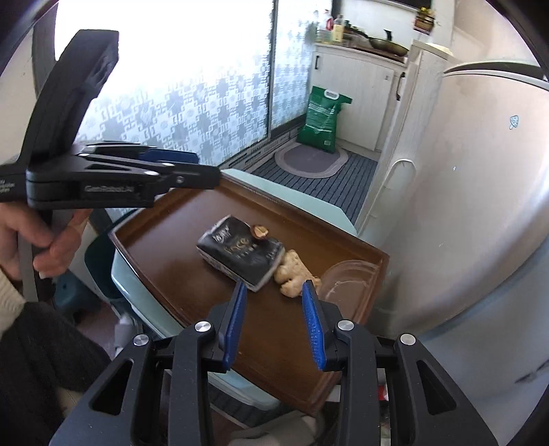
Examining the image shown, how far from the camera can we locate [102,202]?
3.10 inches

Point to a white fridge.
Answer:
(463, 206)

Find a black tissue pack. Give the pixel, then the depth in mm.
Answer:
(240, 254), 189 mm

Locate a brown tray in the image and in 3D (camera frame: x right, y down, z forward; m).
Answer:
(164, 247), at (-0.123, 0.018, 0.214)

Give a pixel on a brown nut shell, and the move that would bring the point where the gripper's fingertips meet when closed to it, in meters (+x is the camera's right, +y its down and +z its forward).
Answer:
[259,230], offset (-0.015, -0.037, 0.080)

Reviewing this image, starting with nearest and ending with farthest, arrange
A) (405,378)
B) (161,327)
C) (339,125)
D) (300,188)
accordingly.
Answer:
(405,378) → (161,327) → (300,188) → (339,125)

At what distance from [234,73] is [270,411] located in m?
1.135

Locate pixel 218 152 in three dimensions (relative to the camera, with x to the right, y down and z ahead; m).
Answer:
(-0.237, -0.335, 0.824)

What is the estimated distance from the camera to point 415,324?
5.16 inches

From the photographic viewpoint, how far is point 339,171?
1150mm

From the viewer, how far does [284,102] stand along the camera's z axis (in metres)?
1.127

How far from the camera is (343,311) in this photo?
17.4 centimetres

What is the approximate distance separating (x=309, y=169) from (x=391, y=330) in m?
1.077

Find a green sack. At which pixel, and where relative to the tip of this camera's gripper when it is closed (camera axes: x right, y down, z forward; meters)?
[320,120], offset (0.301, -0.754, 1.071)

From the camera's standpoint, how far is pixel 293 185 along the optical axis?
1.023 meters

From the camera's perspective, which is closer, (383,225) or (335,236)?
(335,236)

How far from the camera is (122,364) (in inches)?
1.88

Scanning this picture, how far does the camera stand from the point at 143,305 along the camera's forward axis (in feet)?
0.572

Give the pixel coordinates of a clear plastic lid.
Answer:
[350, 281]

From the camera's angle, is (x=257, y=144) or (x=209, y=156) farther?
(x=257, y=144)

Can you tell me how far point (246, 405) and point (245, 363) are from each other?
0.449m

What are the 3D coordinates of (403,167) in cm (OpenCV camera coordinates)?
(32.3, -15.9, 43.6)

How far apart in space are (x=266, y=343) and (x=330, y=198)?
0.903 metres
